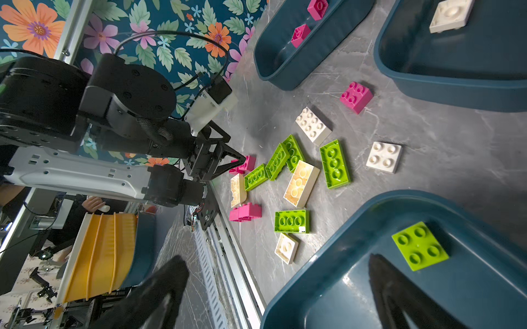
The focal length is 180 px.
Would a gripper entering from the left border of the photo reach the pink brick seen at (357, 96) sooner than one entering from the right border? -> no
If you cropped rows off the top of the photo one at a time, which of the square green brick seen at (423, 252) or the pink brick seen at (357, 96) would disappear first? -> the pink brick
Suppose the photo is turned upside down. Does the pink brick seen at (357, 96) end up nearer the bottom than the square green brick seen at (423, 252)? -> yes
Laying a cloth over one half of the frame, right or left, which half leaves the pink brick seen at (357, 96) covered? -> right
